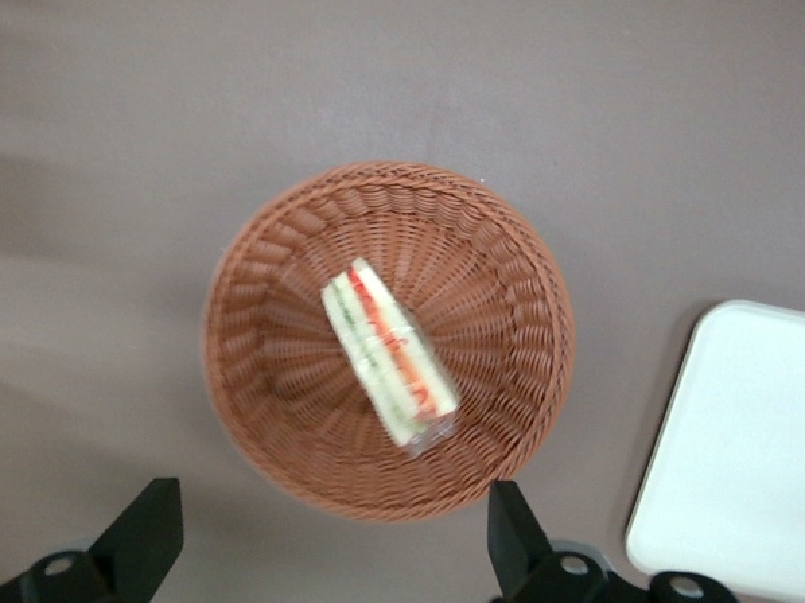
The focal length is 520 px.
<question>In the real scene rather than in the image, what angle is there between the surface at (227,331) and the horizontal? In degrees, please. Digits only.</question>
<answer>60</answer>
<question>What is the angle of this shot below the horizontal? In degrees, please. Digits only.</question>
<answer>81</answer>
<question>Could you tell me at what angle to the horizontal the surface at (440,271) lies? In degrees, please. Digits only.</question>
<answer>13</answer>
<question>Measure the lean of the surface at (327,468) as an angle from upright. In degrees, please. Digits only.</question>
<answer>37</answer>
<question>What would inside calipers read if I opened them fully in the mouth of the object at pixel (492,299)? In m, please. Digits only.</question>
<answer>0.275</answer>
